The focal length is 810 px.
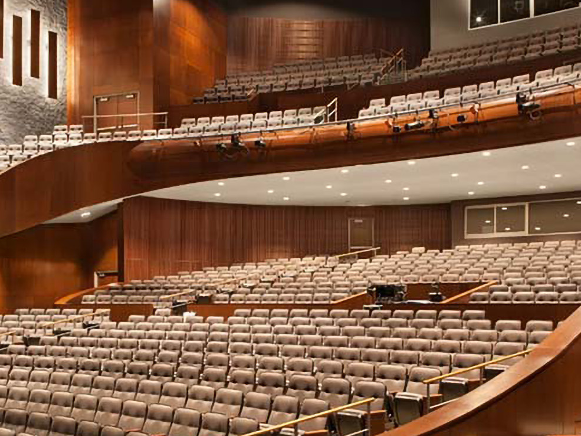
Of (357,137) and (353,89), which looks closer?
(357,137)

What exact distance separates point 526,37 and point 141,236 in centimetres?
757

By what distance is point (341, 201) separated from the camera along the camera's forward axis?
1519cm

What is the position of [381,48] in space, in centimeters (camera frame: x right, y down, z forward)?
(193, -360, 1736)

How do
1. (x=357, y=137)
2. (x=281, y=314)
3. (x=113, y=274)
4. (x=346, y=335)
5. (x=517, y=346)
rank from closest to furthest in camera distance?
(x=517, y=346) < (x=346, y=335) < (x=281, y=314) < (x=357, y=137) < (x=113, y=274)

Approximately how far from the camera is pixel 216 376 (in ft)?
20.1

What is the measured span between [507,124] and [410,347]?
5.33 m

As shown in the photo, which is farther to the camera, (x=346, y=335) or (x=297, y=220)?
(x=297, y=220)

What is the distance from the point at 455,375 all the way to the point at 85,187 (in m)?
8.79

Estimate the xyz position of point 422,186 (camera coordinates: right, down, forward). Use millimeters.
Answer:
(2190, -524, 13547)

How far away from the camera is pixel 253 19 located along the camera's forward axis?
17695mm

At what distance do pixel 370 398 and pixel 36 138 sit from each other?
33.6 ft

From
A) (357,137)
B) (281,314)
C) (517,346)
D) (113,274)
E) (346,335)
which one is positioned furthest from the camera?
(113,274)

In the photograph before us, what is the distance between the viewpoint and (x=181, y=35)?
641 inches

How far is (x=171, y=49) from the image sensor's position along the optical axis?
16.0 m

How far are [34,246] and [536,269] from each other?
8.05m

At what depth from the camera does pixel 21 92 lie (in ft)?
48.9

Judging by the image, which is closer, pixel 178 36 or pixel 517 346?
pixel 517 346

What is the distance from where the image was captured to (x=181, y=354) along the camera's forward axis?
690 cm

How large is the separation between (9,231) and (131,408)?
6957 millimetres

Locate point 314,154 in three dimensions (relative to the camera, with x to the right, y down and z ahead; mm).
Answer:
(352, -931, 12026)

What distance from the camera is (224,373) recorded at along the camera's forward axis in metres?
6.16

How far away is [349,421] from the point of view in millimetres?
4661
